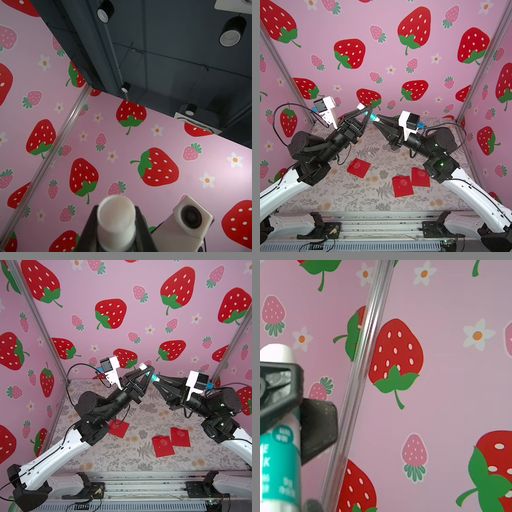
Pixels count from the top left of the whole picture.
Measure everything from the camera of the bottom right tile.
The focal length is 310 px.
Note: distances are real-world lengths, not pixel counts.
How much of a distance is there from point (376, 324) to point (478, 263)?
0.880ft

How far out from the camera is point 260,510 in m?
0.084

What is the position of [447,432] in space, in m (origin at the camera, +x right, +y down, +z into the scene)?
(0.109, 0.085, 0.724)

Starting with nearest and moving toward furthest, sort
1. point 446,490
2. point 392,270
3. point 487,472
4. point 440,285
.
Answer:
1. point 487,472
2. point 446,490
3. point 440,285
4. point 392,270

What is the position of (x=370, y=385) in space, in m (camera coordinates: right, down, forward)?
(-0.047, -0.003, 0.877)

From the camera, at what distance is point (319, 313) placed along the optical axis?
769mm

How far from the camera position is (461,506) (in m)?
0.689

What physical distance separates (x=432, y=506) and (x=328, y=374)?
0.354 metres

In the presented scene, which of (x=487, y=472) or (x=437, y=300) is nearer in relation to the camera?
(x=487, y=472)

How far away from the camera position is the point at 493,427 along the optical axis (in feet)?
2.208

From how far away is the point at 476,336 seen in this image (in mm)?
713

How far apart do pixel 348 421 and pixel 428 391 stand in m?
0.237

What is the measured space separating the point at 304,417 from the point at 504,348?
609 millimetres

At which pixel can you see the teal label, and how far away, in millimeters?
(262, 461), 93 millimeters

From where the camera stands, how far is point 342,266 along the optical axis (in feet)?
2.590

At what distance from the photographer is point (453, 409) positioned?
72.4 cm

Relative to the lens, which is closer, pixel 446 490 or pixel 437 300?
pixel 446 490

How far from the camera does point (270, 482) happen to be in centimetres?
8.9
